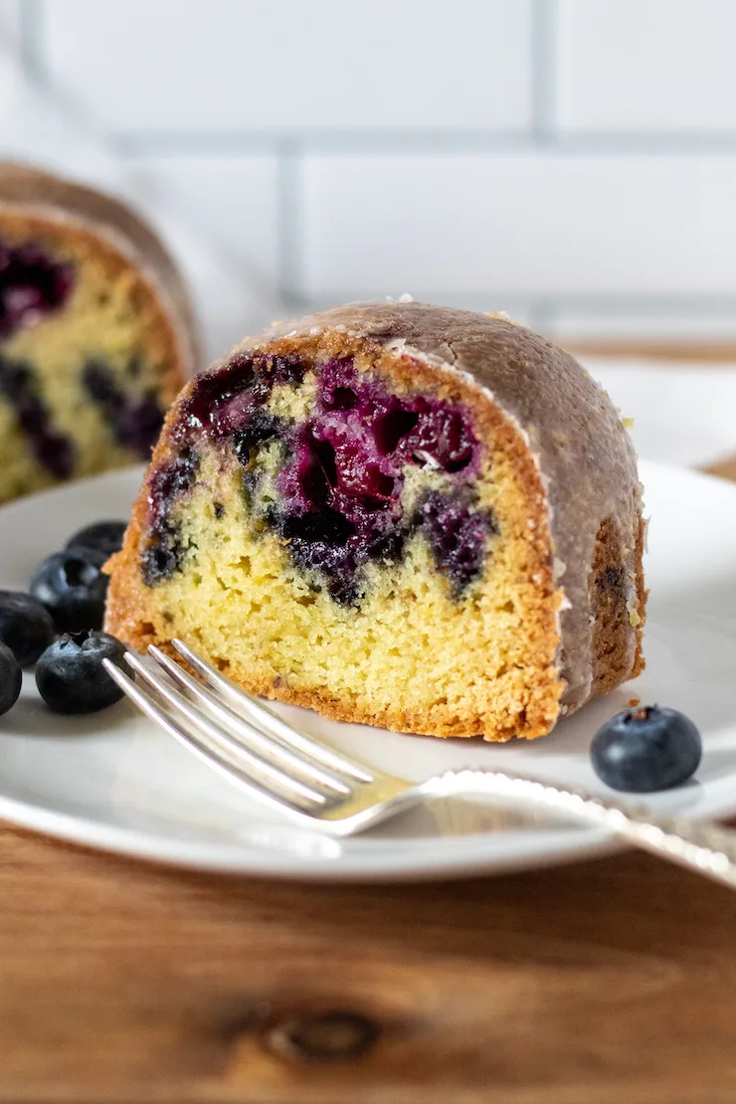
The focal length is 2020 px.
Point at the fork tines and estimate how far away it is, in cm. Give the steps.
Position in the image: (239, 733)
Endpoints: (106, 660), (349, 797)
Apparent size = √((349 − 106)² + (797 − 660)²) = 279 px
Actual size ≈ 4.0 cm
Distance = focal length × actual size ÷ apparent size = 2020 × 4.0 ÷ 279 = 29.0 cm
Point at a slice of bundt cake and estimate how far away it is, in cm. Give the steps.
Position in the image: (394, 523)
Endpoints: (138, 501), (642, 550)
Apparent size = √((642 − 138)² + (550 − 501)²) = 506 px
Actual size ≈ 7.9 cm
Distance = focal length × actual size ÷ apparent size = 2020 × 7.9 ÷ 506 = 31.5 cm
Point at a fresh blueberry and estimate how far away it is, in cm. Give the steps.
Position in the image: (645, 750)
Endpoints: (591, 758), (699, 742)
Apparent size = √((699 − 591)² + (758 − 742)²) = 109 px
Actual size ≈ 1.5 cm
Distance = focal length × actual size ÷ apparent size = 2020 × 1.5 ÷ 109 = 27.8 cm
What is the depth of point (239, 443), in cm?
32.7
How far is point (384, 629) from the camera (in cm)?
31.9
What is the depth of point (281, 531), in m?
0.326
